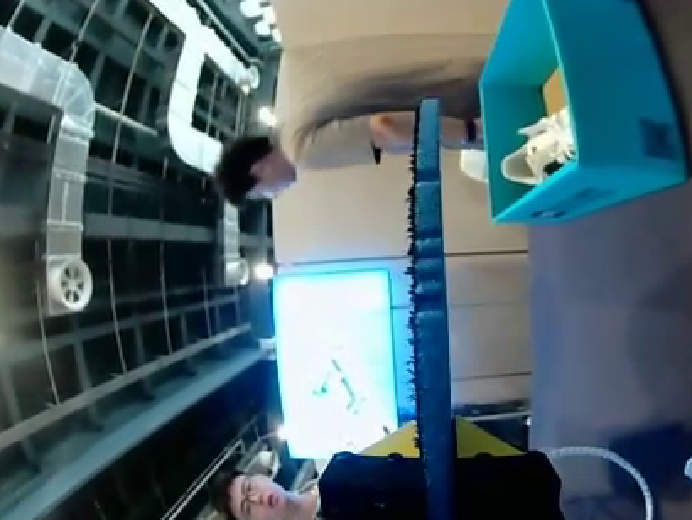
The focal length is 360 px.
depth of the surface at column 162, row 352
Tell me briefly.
The surface at column 162, row 352 sits about 494 centimetres away.
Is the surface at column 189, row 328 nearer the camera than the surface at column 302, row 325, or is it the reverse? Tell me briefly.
the surface at column 302, row 325
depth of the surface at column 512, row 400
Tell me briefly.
185 centimetres.
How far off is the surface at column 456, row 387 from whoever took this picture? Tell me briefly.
The camera is 191 centimetres from the surface at column 456, row 387.
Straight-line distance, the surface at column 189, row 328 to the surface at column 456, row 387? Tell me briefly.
My estimate is 504 centimetres.
